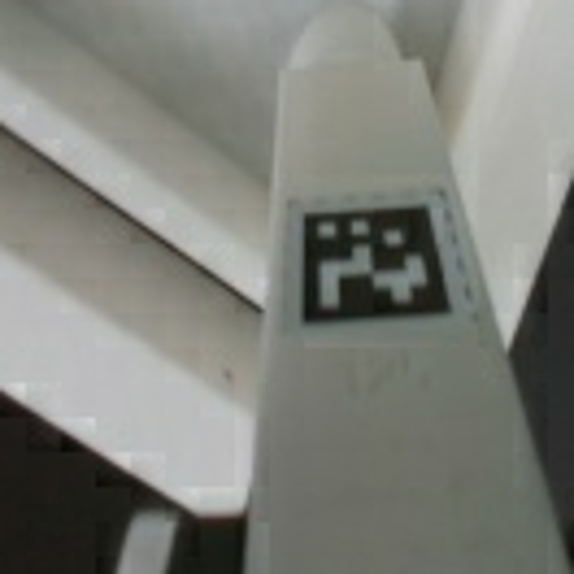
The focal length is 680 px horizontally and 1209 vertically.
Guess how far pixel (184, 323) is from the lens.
6.9 inches
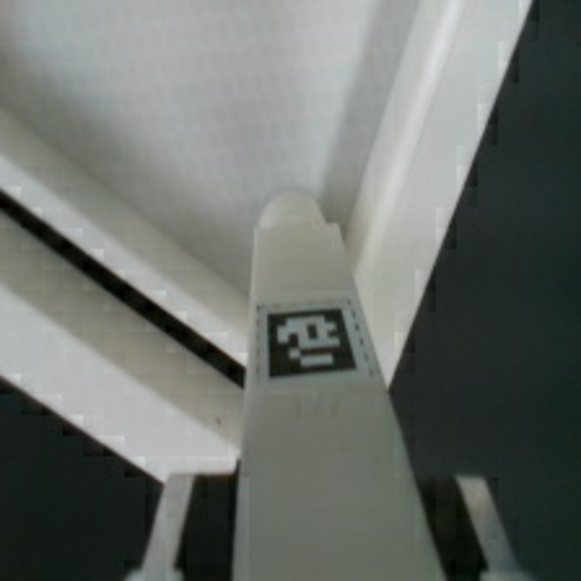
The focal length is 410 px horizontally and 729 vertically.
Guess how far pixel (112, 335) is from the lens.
6.5 inches
